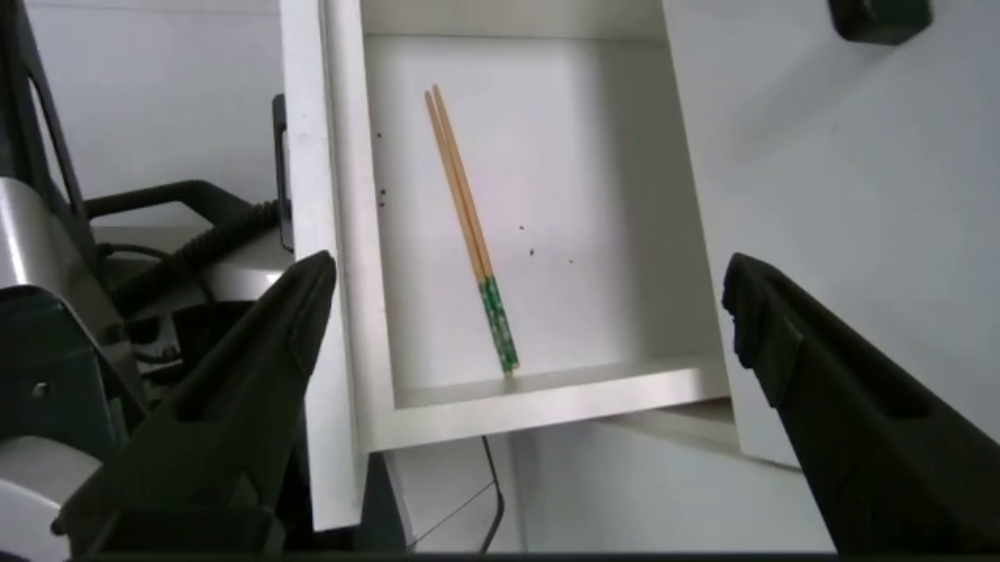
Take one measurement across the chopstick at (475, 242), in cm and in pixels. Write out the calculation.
Actual span ≈ 22.7 cm
Edges: (434, 98), (512, 371)
Span in the image = √((512 − 434)² + (371 − 98)²) = 284 px
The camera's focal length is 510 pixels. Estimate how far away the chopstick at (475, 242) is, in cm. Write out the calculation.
Depth = focal length × actual span / span in the image = 510 × 22.7 / 284 = 40.8 cm
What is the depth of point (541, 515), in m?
0.549
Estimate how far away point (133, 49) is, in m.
0.737
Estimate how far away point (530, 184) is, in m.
0.407
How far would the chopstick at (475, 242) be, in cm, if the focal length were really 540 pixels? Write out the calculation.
Depth = focal length × actual span / span in the image = 540 × 22.7 / 284 = 43.2 cm
